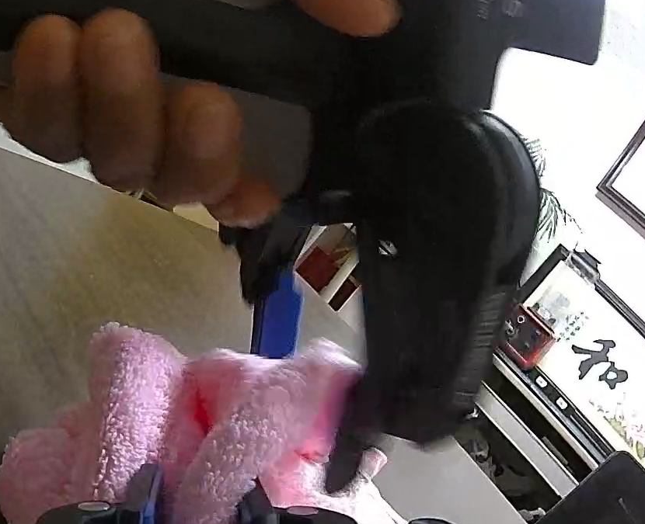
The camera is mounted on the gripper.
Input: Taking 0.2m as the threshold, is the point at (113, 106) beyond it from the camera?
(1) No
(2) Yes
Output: 1
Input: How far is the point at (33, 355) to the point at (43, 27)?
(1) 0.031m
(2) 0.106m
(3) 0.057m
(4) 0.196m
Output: 4
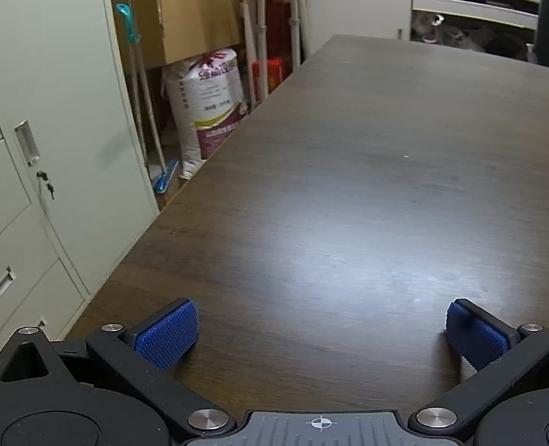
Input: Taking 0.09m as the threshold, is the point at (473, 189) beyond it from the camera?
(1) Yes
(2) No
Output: 1
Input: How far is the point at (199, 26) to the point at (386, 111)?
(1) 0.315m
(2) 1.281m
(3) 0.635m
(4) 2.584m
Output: 2
